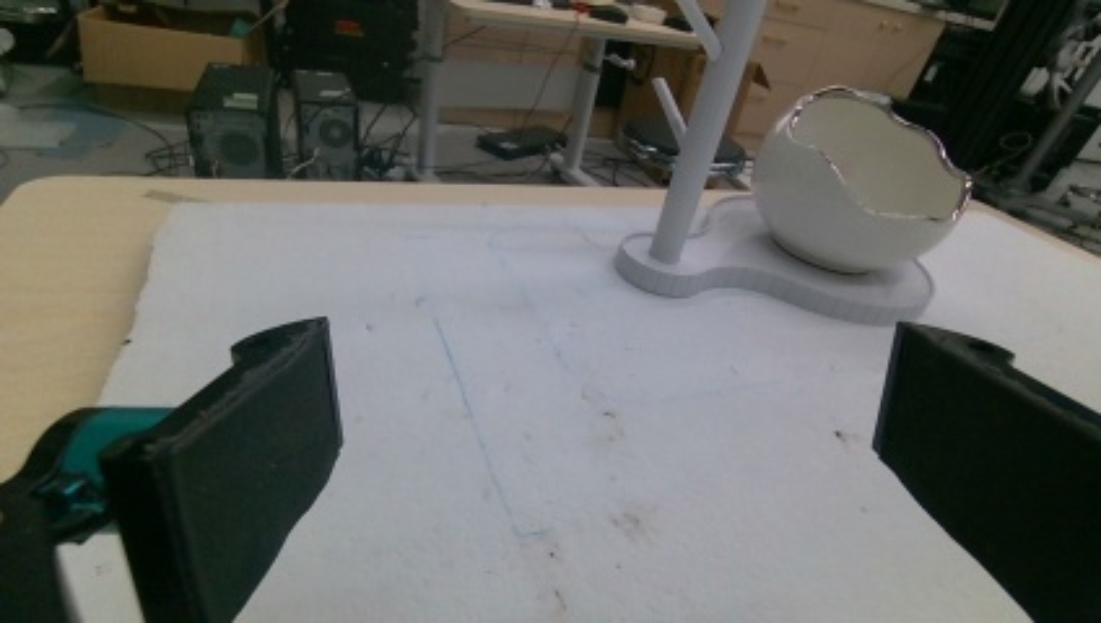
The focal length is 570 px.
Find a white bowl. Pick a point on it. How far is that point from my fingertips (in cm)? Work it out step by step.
Where the fingertips would meet: at (599, 348), depth ≈ 11.4 cm
White bowl: at (865, 170), depth ≈ 42.2 cm
Forward = object depth - fingertip depth = 42.2 - 11.4 = 30.8 cm
Right of the fingertips ≈ 22.7 cm
Down from the fingertips ≈ -11.4 cm
Total distance = √(forward² + right² + down²) = √(30.8² + 22.7² + (-11.4)²) = 39.9 cm
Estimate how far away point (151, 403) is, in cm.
21.2
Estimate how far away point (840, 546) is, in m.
0.216
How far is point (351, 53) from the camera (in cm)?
246.3
